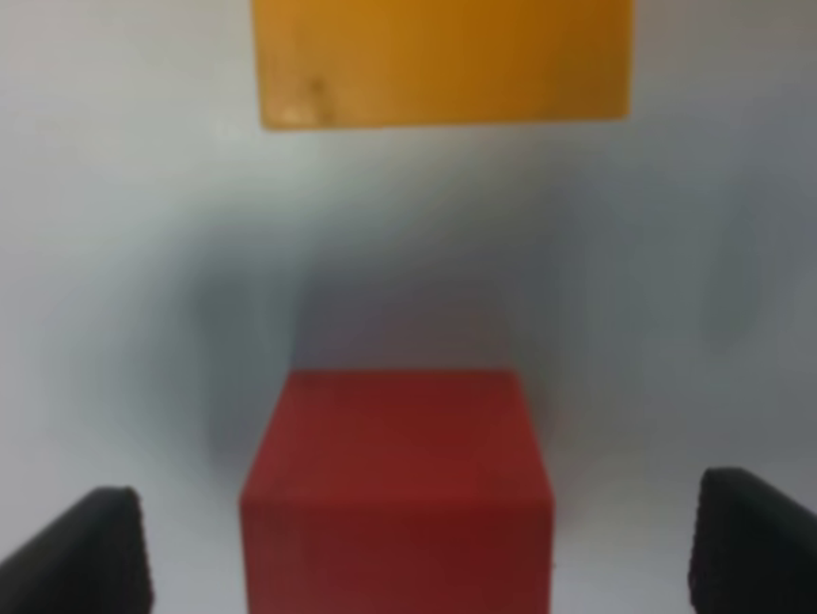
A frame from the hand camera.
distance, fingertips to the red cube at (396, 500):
25 millimetres
